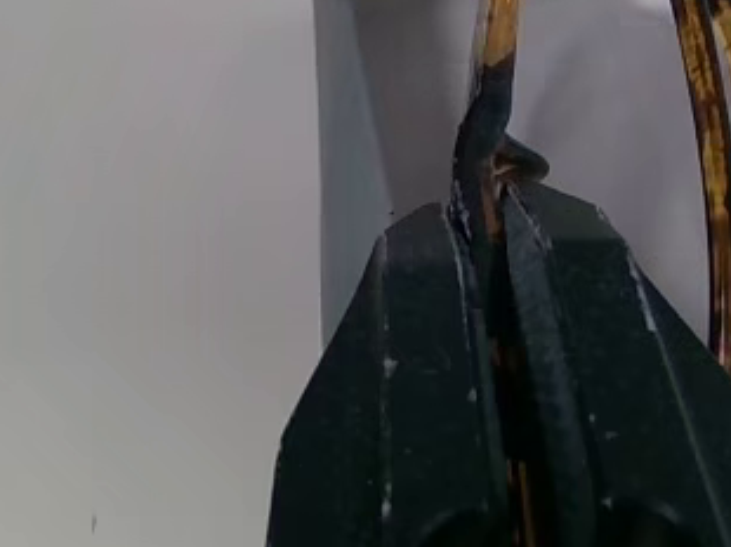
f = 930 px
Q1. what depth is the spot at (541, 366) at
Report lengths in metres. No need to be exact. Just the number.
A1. 0.07

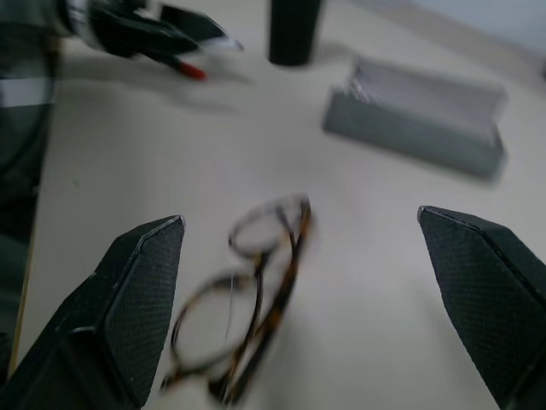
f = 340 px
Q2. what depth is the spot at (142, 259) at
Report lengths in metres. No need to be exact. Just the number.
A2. 0.07

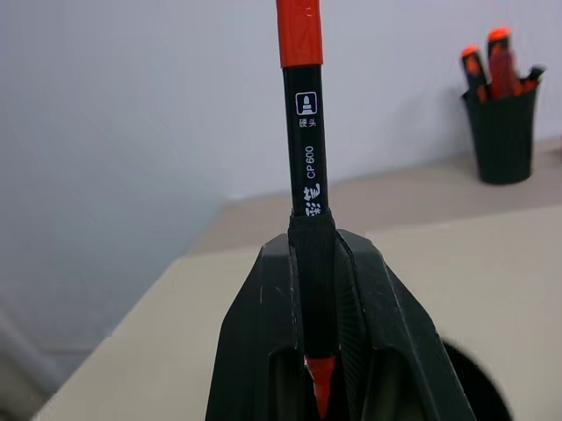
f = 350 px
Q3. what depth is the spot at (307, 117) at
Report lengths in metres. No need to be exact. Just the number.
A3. 0.09

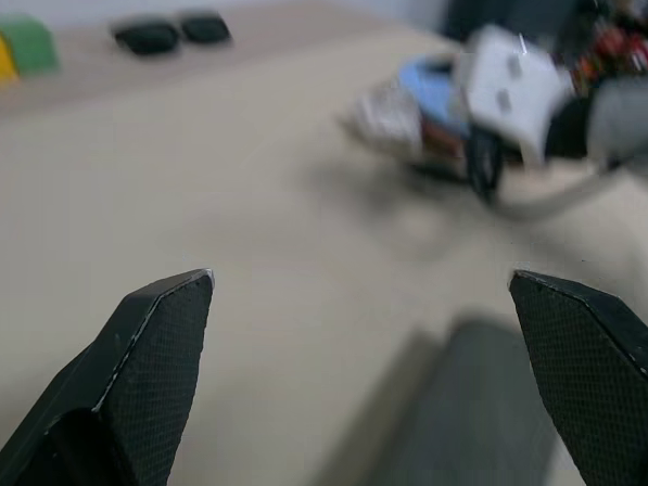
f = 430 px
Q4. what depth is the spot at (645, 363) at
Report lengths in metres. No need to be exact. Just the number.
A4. 0.06

